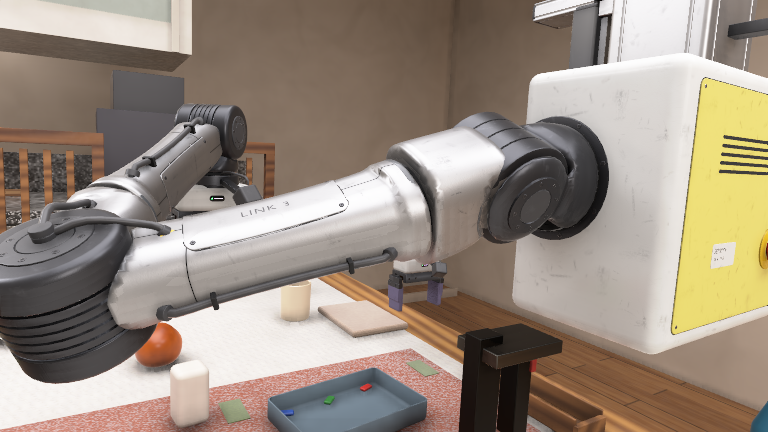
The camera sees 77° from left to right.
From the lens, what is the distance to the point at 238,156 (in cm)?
64.3

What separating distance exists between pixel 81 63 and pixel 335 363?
294.8 cm

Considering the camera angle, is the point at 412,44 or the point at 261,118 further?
the point at 412,44

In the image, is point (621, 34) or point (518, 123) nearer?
point (621, 34)

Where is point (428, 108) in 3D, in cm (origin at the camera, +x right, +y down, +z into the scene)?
(40.3, -97.4, 437.0)

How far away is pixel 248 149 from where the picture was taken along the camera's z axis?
6.953ft

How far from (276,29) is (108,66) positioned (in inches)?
45.91

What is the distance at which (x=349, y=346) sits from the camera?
110.1 cm

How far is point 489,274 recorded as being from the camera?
4.068 meters

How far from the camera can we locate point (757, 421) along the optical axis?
0.646m

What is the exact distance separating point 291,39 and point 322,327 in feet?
9.744

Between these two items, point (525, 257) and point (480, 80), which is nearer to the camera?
point (525, 257)

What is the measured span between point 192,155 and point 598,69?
43.9 cm

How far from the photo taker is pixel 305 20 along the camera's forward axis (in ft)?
12.085

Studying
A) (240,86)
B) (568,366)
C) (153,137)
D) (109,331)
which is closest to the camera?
(109,331)

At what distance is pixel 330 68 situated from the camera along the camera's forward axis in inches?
151.05

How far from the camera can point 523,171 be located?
41.3 centimetres

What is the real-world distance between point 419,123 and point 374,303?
10.185 feet

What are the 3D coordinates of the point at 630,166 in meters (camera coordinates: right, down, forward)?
(0.229, -0.046, 0.449)

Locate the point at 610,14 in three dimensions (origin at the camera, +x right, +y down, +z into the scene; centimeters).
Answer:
(27.9, -24.8, 59.5)

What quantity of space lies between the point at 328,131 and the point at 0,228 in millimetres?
2472

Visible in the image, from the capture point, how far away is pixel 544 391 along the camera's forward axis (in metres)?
0.880

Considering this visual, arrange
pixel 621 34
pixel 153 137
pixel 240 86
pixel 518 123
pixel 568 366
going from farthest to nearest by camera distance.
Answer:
pixel 518 123
pixel 240 86
pixel 568 366
pixel 153 137
pixel 621 34
